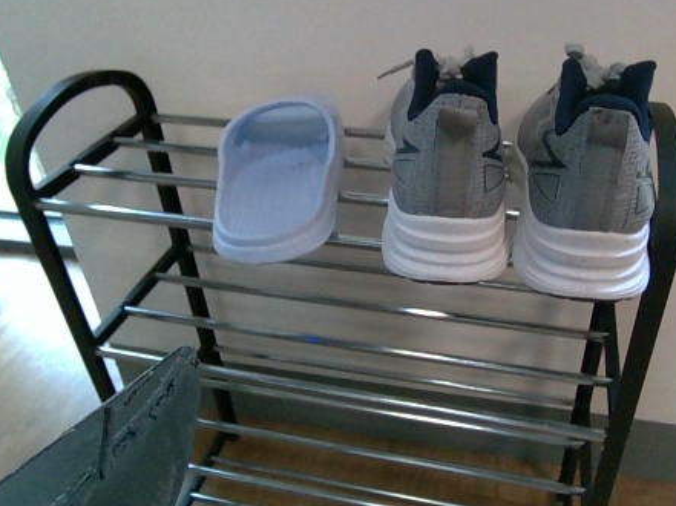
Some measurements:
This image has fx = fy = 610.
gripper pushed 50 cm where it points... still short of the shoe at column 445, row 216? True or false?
False.
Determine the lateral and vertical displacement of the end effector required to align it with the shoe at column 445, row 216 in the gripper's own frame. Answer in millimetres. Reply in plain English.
The in-plane displacement from the gripper axis to the shoe at column 445, row 216 amounts to 17 mm to the right and 109 mm down.
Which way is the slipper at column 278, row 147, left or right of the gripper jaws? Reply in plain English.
Horizontally, the slipper at column 278, row 147 is offset from the gripper to the left.
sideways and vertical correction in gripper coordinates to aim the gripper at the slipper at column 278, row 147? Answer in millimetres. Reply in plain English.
To line the gripper up with the slipper at column 278, row 147 in its own frame, it should move 110 mm to the left and 120 mm down.
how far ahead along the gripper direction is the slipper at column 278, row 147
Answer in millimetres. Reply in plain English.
The approach-axis offset between the TCP and the slipper at column 278, row 147 is 385 mm.
